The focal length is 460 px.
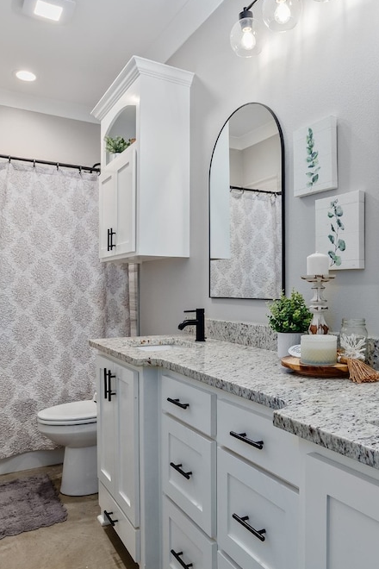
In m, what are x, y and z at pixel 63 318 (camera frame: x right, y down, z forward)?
(-0.85, 0.23, 3.21)

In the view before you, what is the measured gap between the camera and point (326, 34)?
158 centimetres

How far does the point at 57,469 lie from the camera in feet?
10.3

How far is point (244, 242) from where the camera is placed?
2.05 meters

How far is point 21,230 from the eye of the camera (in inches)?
123

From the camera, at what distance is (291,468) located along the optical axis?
3.20 feet

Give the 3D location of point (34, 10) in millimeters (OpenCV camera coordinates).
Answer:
(-828, -1473, 2522)

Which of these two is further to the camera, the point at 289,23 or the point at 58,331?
the point at 58,331

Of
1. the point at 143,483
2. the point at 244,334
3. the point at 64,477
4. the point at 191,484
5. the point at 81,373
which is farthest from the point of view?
the point at 81,373

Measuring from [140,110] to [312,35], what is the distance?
1.06 m

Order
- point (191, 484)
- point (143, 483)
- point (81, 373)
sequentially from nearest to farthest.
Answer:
point (191, 484) → point (143, 483) → point (81, 373)

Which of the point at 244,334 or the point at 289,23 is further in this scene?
the point at 244,334

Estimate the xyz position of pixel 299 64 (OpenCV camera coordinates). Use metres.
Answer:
(0.42, -0.84, 1.72)

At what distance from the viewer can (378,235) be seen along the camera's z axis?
1381 millimetres

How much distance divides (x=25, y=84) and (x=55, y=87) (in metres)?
0.21

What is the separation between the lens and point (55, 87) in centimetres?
343

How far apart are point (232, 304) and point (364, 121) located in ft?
3.38

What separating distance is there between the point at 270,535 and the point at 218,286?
135 cm

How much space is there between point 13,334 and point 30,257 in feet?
1.69

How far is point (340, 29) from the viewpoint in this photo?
152cm

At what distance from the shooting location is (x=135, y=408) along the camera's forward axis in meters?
1.75

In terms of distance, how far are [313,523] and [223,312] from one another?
145 centimetres

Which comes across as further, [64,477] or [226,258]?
[64,477]
